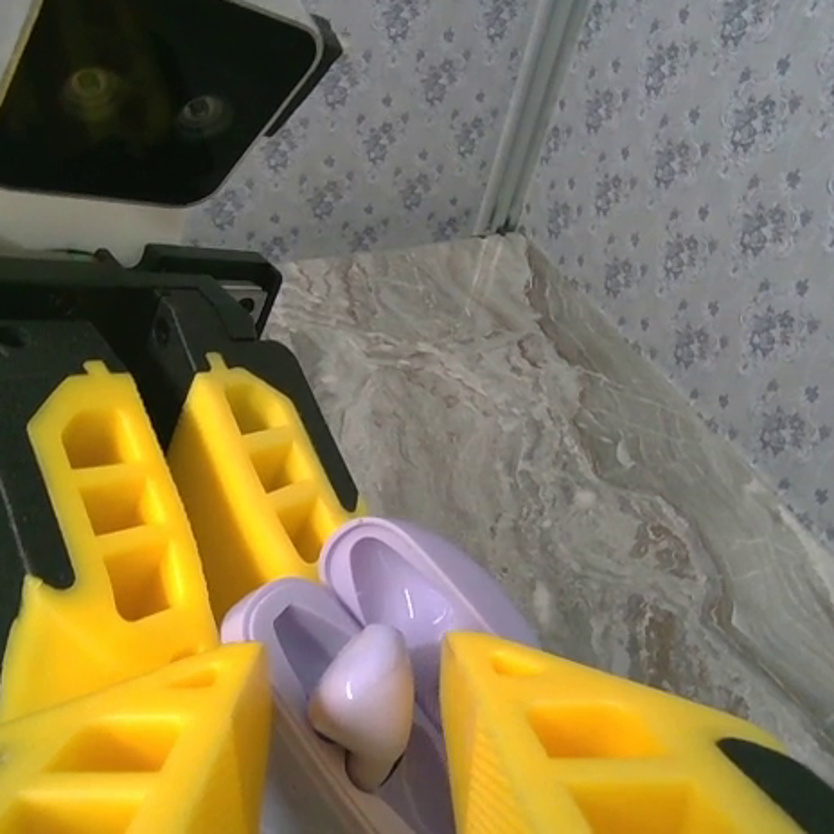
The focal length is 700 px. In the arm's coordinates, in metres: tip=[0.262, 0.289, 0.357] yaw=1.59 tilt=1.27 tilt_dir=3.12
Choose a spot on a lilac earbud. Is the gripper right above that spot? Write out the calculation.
Lilac earbud: pixel (363, 698)
Spot straight below the gripper: (355, 669)
Offset right in the picture ≈ 0.001 m
Offset up in the picture ≈ -0.005 m
Picture right, in the arm's axes = (cos(yaw), sin(yaw)) = (cos(1.59), sin(1.59)) = (-0.019, 1.000)
Picture up, in the arm's axes = (-sin(yaw), cos(yaw)) = (-1.000, -0.019)
Move = offset right × picture right + offset up × picture up = 0.001 × (-0.019, 1.000) + (-0.005) × (-1.000, -0.019) = (0.005, 0.001) m
Target = tip + move = (0.262, 0.289) + (0.005, 0.001) = (0.267, 0.290) m
Distance to move = √(0.005² + 0.001²) = 0.005 m
Lined up (within 0.02 m)? 0.005 < 0.02, so yes
